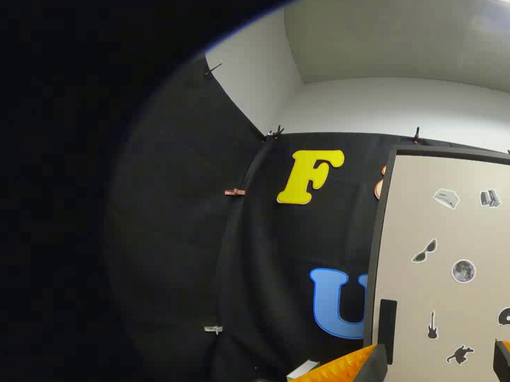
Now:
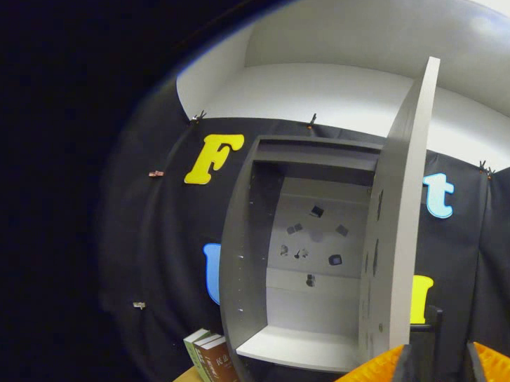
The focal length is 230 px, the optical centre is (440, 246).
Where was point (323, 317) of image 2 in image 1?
hidden
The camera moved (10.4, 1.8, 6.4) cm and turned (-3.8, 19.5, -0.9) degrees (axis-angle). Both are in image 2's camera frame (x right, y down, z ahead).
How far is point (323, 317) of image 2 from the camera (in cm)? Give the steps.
Match in image 1: hidden, so can't triangulate
Depth by eye: about 68.4 cm
